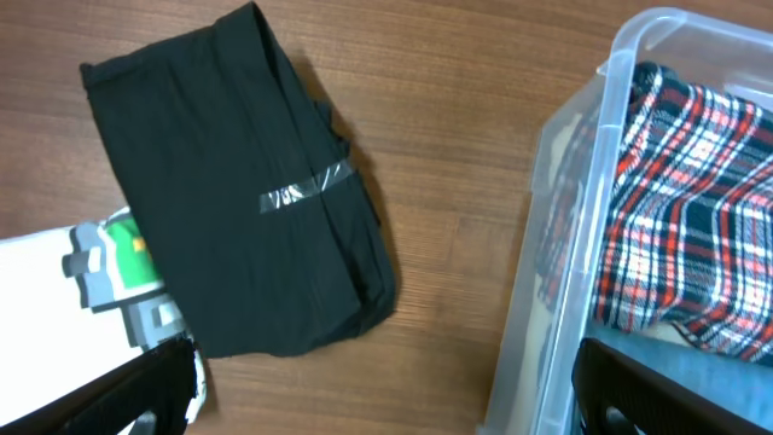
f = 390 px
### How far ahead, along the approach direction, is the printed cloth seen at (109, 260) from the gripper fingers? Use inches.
Looking down the gripper's axis, the fingertips are behind the printed cloth seen at (109, 260) by 7 inches.

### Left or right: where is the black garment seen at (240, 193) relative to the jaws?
In this image, the black garment seen at (240, 193) sits on the gripper's left.

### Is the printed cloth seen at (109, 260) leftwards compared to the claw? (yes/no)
Yes.

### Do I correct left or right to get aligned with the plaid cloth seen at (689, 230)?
In the photo, the plaid cloth seen at (689, 230) is found to the right of the gripper.

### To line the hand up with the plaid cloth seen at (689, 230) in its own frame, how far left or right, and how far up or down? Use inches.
The in-plane displacement from the gripper axis to the plaid cloth seen at (689, 230) amounts to 8 inches right and 2 inches down.

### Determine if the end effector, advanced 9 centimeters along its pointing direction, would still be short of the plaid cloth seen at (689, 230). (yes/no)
Yes.

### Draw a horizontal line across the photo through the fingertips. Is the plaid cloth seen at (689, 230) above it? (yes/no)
Yes.

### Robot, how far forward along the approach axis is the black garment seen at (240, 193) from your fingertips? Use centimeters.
The fingertips would come level with the black garment seen at (240, 193) after a forward move of 19 centimeters.

